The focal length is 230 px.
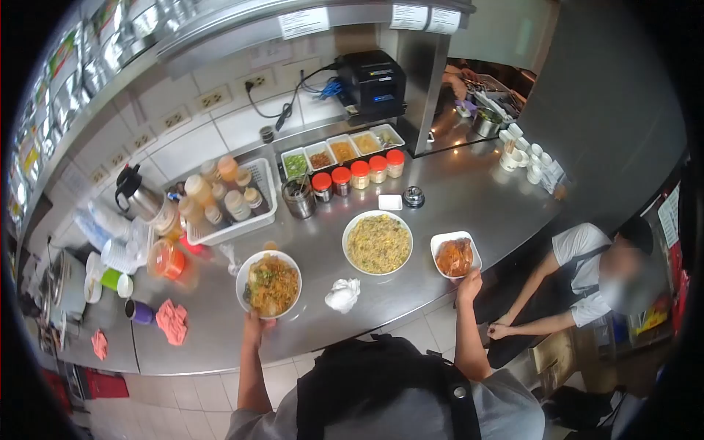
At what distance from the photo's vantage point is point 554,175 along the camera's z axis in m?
0.779

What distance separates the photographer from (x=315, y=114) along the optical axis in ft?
2.543

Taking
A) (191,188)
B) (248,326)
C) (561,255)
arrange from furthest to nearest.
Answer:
(561,255) > (191,188) > (248,326)

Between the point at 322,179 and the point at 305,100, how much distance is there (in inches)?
11.71

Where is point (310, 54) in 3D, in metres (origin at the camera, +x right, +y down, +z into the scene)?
(-0.129, -0.498, 0.552)

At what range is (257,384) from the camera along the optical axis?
0.366m

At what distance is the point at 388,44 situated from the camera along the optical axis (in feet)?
2.027

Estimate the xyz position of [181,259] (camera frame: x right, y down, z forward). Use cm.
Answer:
(-67.2, 16.6, 68.8)

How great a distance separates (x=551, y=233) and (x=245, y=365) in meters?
1.556

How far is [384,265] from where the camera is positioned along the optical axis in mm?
607

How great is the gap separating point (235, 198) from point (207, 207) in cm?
11.2

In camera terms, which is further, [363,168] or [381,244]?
[363,168]

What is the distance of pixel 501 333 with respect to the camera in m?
0.821

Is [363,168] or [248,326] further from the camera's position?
[363,168]

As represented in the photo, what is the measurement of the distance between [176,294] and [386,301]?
803 millimetres

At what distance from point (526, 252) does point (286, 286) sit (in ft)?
4.084

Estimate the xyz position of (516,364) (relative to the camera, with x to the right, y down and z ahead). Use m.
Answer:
(1.400, 1.261, 1.222)

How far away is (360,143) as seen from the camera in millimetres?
851

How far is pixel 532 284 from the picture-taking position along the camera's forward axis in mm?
774

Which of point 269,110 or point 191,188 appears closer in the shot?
point 191,188

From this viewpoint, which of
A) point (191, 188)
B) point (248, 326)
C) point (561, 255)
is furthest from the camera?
point (561, 255)

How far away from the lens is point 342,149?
83.7 cm

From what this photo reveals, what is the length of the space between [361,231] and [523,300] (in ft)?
2.921
